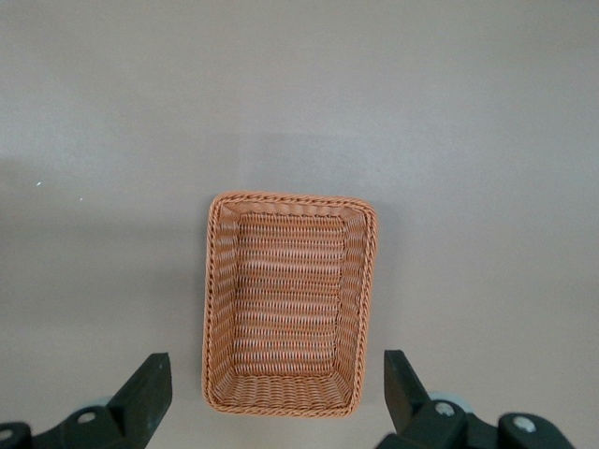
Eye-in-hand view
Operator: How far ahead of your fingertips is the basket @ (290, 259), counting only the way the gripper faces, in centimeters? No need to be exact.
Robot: 42 cm
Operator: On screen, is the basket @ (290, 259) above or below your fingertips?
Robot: above
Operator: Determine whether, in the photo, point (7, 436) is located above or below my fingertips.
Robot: below
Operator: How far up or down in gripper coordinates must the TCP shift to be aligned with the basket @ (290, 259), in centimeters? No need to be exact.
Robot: down by 4 cm
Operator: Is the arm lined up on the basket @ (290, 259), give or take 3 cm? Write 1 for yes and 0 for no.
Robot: 0
